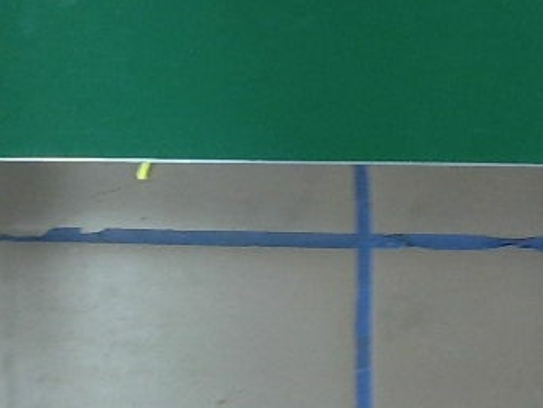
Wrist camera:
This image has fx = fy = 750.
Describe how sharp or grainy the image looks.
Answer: The image is low in resolution and slightly soft and grainy.
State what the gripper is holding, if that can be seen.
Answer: No gripper is visible in the photo, so nothing can be seen being held.
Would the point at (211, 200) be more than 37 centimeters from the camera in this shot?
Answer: Yes.
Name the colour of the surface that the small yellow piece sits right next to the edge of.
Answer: Green
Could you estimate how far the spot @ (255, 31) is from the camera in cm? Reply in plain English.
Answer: Its depth is about 41.4 centimeters.
